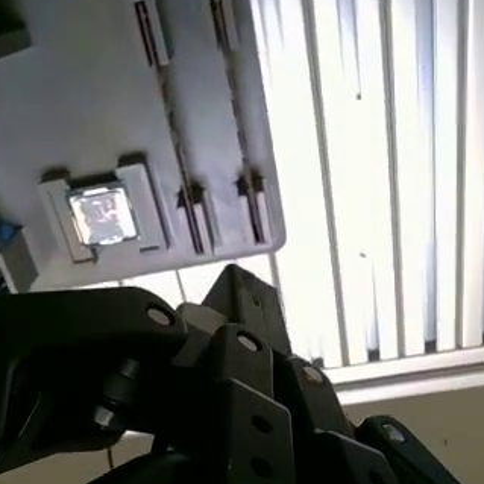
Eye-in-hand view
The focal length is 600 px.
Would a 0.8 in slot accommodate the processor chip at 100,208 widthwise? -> no
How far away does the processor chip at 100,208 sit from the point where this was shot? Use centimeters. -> 35.1 cm
